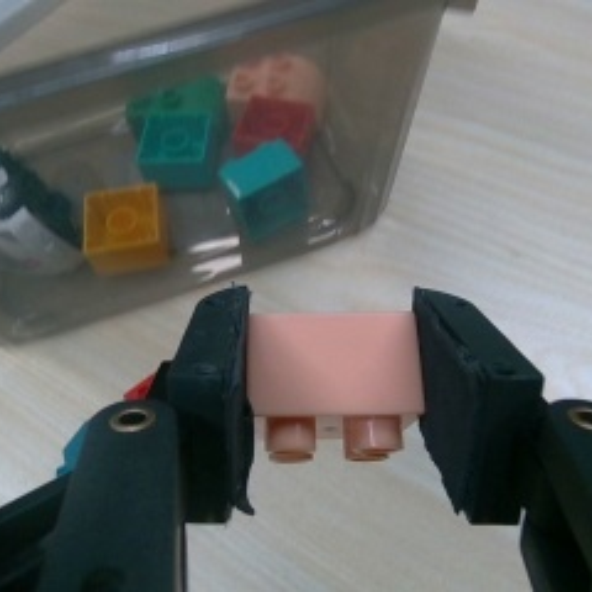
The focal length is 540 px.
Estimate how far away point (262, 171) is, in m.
0.178
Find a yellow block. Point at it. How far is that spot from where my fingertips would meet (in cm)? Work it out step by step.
Where the fingertips would meet: at (327, 337), depth ~ 11.2 cm
Yellow block: at (124, 215), depth ~ 17.7 cm
Ahead = object depth - fingertip depth = 17.7 - 11.2 = 6.5 cm
Right of the fingertips ~ -6.2 cm
Down from the fingertips ~ -3.5 cm
Distance = sqrt(ahead**2 + right**2 + down**2) = sqrt(6.5**2 + (-6.2)**2 + (-3.5)**2) = 9.6 cm
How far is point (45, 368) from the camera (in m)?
0.226
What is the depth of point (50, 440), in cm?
21.0
